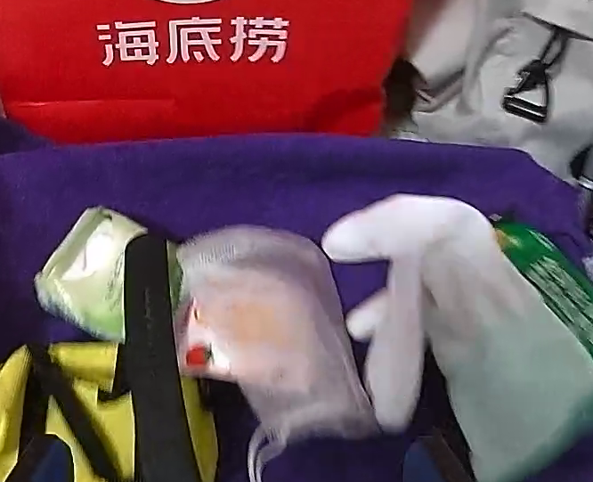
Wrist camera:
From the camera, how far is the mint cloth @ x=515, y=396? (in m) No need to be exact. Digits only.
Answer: 0.20
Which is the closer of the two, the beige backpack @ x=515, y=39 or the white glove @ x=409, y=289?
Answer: white glove
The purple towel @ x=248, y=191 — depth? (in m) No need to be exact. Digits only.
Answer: 0.31
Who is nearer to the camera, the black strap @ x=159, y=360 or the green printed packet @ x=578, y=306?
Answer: black strap
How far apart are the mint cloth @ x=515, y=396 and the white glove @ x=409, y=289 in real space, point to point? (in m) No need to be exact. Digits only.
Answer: 0.06
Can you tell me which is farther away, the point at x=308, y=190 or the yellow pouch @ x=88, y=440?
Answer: point at x=308, y=190
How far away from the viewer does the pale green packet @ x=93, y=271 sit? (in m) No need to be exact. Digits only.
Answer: 0.24
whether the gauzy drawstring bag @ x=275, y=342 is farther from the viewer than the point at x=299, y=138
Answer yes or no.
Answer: No.
